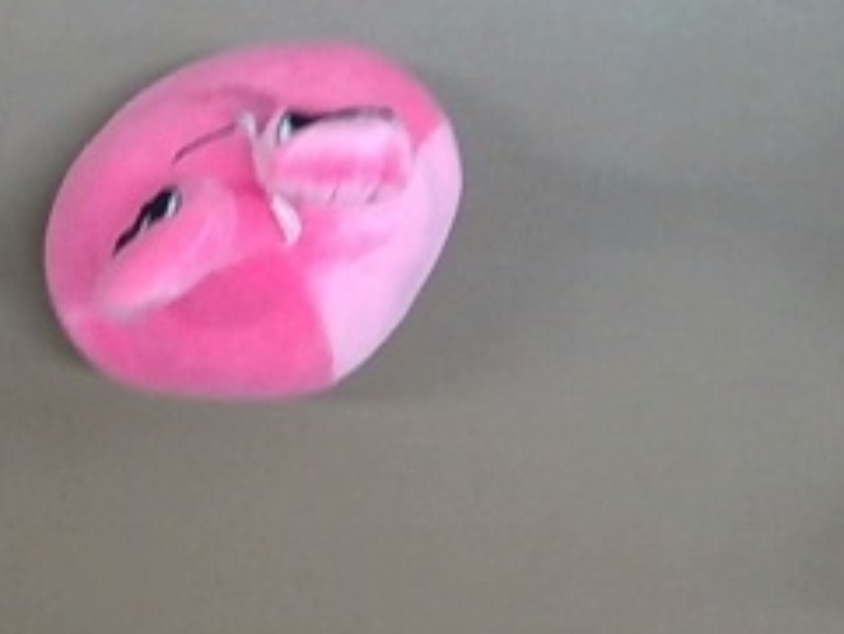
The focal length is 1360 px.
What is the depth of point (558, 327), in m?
0.686
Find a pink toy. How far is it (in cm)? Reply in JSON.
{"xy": [246, 232], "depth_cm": 52.1}
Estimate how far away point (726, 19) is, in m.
0.662
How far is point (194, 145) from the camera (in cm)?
53.7
